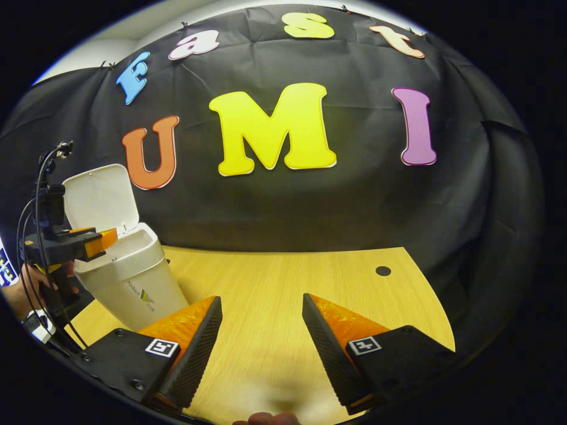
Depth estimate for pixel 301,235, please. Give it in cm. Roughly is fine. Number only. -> 63
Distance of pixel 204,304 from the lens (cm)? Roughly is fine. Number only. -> 12
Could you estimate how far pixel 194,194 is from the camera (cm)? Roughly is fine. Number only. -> 59
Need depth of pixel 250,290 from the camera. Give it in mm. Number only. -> 507
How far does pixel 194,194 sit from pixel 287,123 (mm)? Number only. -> 403
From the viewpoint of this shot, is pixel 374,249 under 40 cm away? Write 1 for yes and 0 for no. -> 0
